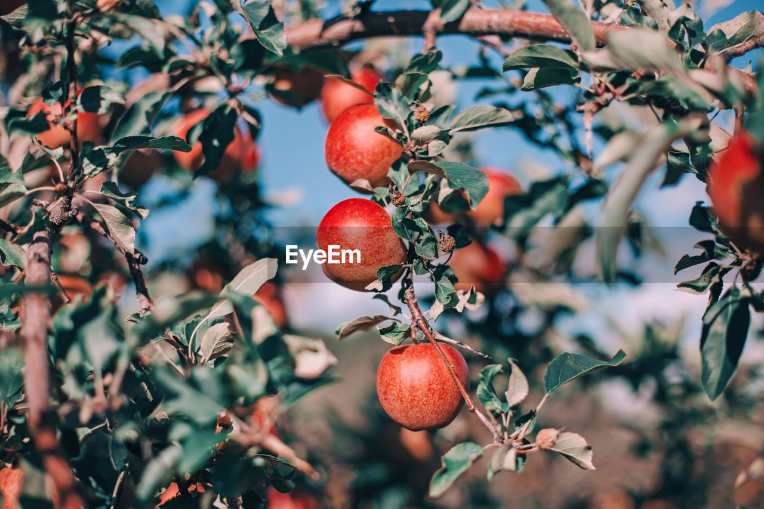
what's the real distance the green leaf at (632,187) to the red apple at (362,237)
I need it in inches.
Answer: 8.5 inches.
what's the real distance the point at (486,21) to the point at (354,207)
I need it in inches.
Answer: 8.8 inches.
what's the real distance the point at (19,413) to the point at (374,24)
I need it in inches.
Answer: 17.7 inches.
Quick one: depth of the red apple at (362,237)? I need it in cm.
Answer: 42.9 centimeters.
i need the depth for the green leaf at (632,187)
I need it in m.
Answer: 0.260 meters.
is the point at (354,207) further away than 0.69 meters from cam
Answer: No.
